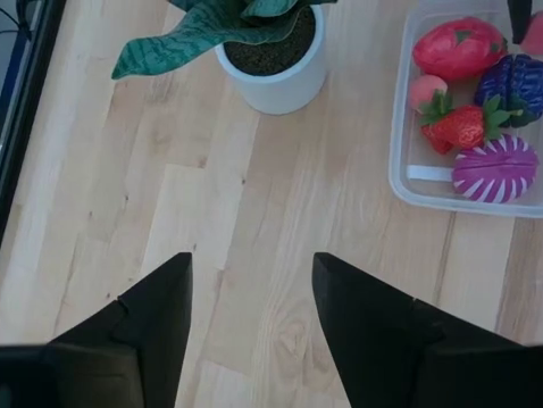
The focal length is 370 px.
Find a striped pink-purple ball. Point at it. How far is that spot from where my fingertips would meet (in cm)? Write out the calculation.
Where the fingertips would meet: at (256, 272), depth ≈ 11.0 cm
Striped pink-purple ball: at (495, 168), depth ≈ 27.5 cm
Ahead = object depth - fingertip depth = 27.5 - 11.0 = 16.5 cm
Right of the fingertips ≈ 19.7 cm
Down from the fingertips ≈ -4.9 cm
Distance = √(ahead² + right² + down²) = √(16.5² + 19.7² + (-4.9)²) = 26.2 cm
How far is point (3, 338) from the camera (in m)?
0.453
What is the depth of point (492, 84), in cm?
28.5
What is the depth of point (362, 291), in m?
0.079
